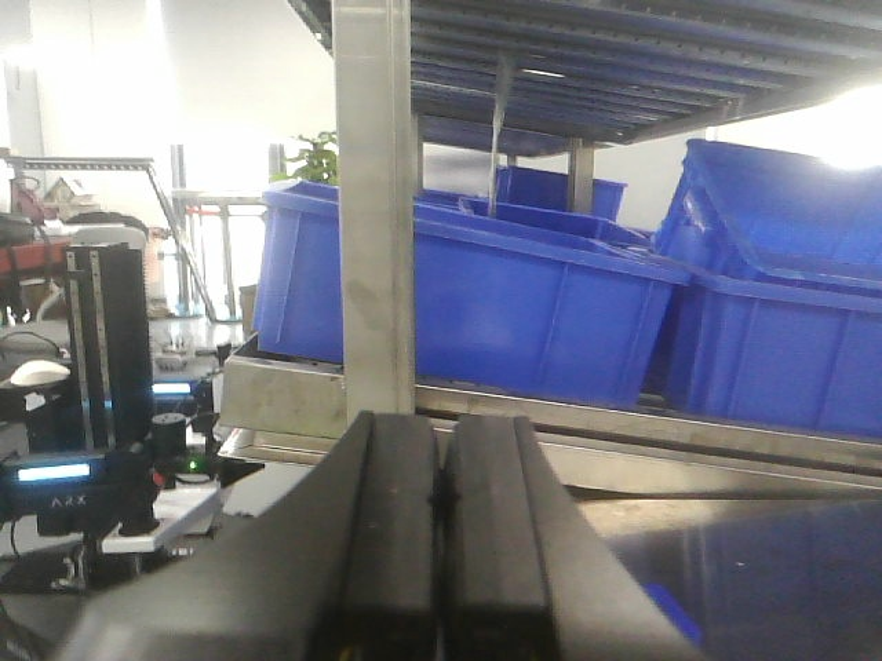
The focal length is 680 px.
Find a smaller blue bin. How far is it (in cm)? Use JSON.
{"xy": [769, 354], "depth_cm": 70.9}
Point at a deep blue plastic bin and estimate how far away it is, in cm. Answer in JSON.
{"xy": [534, 313], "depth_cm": 74.0}
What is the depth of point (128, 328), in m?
1.46
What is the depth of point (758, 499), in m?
0.67
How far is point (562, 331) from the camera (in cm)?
74.7
